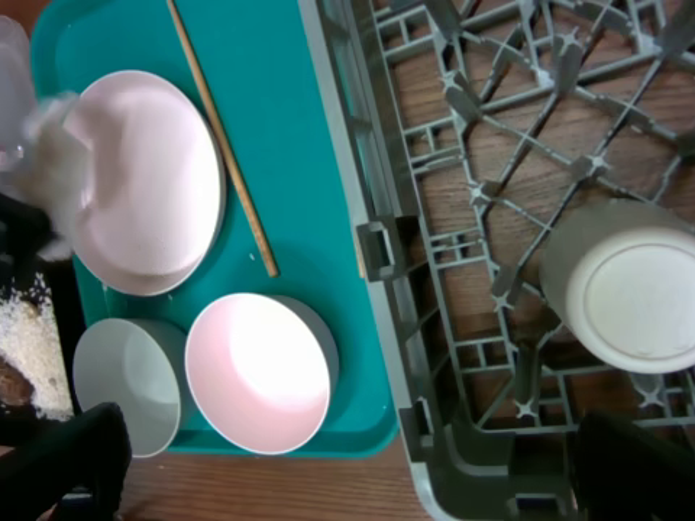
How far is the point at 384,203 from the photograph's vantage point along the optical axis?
253 mm

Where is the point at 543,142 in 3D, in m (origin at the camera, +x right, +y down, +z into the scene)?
(0.117, -0.071, 0.279)

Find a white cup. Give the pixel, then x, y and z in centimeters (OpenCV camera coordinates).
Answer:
(655, 295), at (11.2, 1.3, 17.0)

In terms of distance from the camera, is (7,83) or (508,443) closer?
(508,443)

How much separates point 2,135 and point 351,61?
0.34 metres

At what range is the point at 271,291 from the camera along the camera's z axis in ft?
1.23

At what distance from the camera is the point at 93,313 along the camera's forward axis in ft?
1.45

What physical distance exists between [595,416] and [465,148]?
233 mm

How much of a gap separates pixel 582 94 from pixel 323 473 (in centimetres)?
32.5

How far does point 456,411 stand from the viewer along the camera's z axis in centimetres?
29.8

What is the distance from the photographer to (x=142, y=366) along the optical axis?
0.43 m

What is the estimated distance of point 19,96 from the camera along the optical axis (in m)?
0.44

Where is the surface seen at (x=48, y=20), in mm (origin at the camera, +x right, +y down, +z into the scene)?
(-267, -214, 416)

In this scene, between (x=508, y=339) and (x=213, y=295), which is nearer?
(x=508, y=339)

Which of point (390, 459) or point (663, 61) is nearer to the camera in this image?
point (663, 61)

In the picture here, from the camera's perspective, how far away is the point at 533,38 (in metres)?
0.27

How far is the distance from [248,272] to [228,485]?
0.20 metres

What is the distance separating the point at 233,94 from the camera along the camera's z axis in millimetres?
365
